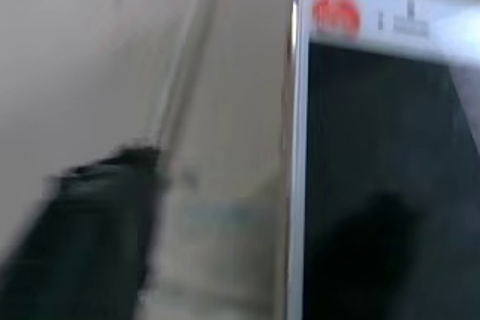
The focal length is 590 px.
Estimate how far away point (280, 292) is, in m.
0.102
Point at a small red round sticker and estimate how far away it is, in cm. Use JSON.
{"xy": [335, 12], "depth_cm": 12.2}
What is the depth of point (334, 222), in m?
0.106
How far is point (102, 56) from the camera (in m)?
0.146
